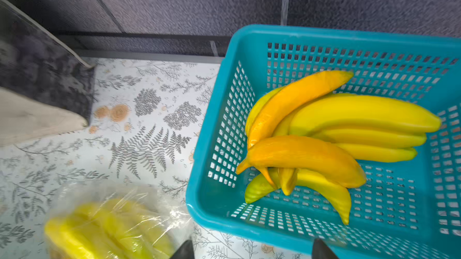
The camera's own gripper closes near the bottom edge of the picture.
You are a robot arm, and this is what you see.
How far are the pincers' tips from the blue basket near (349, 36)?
10.7 in.
